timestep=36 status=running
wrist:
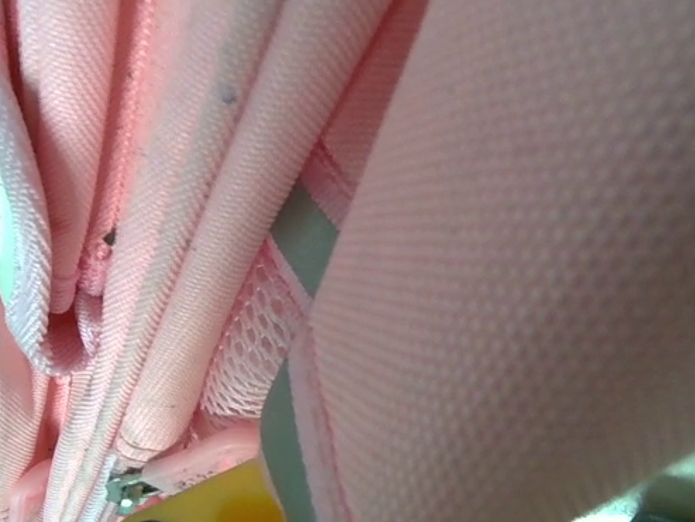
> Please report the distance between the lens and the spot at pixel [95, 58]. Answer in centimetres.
approximately 9 cm
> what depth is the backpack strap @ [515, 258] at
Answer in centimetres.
approximately 5 cm
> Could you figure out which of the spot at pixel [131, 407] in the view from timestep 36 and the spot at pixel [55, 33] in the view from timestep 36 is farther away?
the spot at pixel [131, 407] in the view from timestep 36
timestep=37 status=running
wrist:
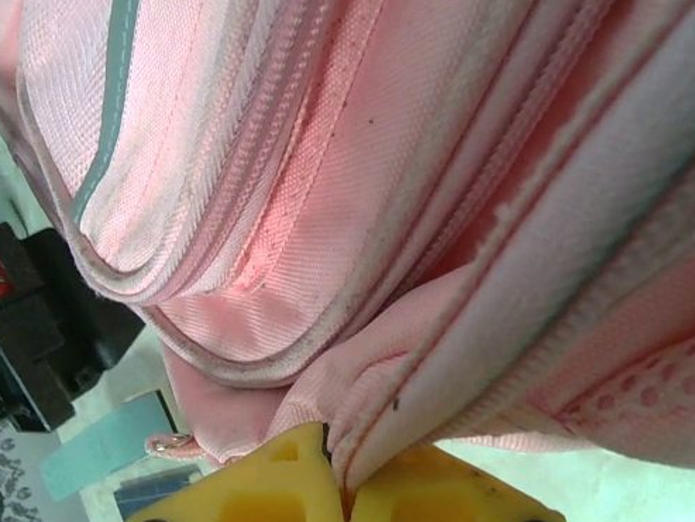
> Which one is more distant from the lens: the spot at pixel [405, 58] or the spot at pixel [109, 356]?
the spot at pixel [109, 356]
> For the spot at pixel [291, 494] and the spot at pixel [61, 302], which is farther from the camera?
the spot at pixel [61, 302]
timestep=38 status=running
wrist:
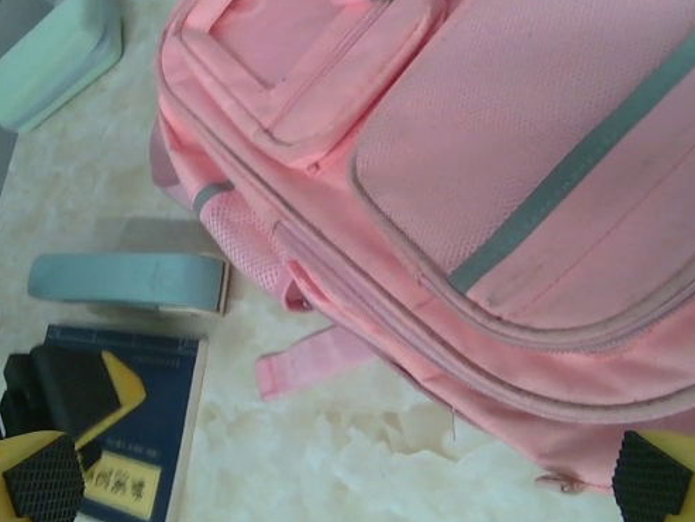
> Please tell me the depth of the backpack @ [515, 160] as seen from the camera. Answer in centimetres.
approximately 21 cm
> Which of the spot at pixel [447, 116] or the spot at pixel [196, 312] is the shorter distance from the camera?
the spot at pixel [447, 116]
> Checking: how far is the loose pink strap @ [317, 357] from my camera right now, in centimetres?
approximately 33 cm
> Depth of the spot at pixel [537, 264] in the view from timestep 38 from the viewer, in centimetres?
approximately 19 cm
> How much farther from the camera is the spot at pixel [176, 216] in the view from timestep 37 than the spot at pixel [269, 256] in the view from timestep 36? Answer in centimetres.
2 cm
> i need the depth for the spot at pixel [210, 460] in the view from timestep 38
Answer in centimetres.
approximately 35 cm
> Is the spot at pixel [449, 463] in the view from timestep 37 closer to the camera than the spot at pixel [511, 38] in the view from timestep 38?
yep
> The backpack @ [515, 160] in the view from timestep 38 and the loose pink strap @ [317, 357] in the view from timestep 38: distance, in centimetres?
approximately 17 cm
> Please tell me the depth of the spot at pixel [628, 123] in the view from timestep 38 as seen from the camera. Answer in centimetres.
approximately 19 cm
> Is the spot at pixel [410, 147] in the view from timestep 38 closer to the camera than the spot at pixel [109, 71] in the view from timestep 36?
nope
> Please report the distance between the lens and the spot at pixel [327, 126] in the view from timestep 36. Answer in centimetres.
approximately 8 cm
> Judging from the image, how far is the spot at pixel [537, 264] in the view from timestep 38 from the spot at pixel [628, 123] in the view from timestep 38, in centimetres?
approximately 6 cm
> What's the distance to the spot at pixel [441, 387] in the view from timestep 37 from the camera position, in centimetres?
approximately 7 cm
